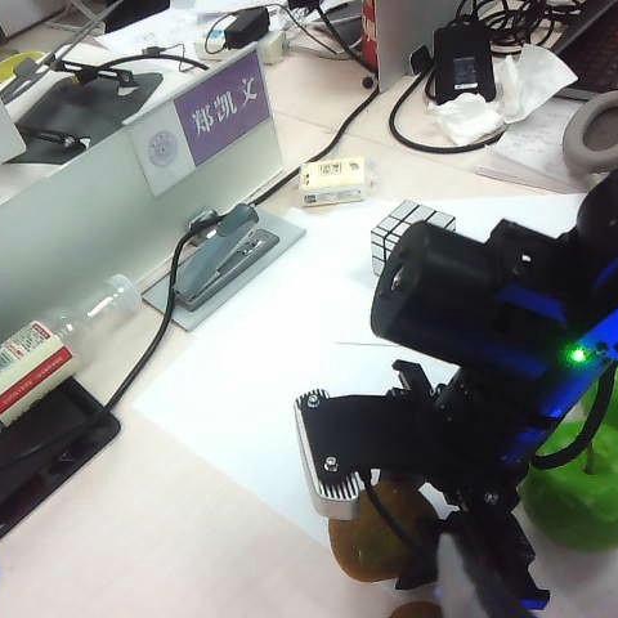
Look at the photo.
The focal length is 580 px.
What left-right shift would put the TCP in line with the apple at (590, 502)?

20.1 cm right

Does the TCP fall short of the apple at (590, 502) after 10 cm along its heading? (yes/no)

Yes

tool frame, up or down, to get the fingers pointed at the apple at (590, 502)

Down

